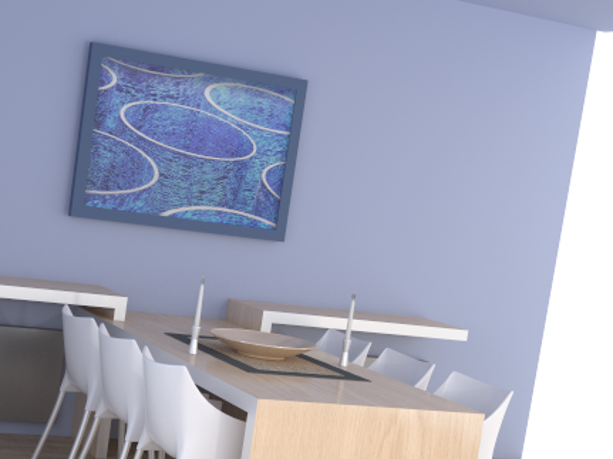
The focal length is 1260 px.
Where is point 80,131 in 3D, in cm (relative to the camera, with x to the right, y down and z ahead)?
(-117, -51, 654)

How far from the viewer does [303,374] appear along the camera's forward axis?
5363mm

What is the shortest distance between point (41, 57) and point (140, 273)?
1256 millimetres

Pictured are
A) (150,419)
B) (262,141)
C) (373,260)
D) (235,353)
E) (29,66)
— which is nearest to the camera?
(150,419)

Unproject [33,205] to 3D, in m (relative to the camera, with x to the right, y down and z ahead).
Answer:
(-1.42, -0.13, 6.51)

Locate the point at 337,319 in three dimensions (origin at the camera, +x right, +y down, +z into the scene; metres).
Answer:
(0.17, 0.49, 6.87)

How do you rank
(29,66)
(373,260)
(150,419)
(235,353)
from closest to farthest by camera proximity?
(150,419), (235,353), (29,66), (373,260)

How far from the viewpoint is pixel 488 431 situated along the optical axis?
526 cm

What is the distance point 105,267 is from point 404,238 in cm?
185

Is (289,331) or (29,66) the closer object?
(29,66)

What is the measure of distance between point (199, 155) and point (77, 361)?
1.56 metres

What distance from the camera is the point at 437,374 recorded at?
7.74 m

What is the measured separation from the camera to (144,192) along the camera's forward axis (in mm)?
6712

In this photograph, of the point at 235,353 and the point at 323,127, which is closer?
the point at 235,353

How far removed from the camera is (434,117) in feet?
24.8

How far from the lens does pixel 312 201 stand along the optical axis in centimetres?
725

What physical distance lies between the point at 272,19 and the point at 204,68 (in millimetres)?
517

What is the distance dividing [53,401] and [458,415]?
2.51 metres

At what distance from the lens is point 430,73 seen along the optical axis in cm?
752

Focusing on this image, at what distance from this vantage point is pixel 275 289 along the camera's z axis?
7193mm

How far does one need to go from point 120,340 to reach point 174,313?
1.75 m

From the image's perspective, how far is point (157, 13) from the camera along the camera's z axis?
6730 millimetres

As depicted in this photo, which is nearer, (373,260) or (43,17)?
(43,17)
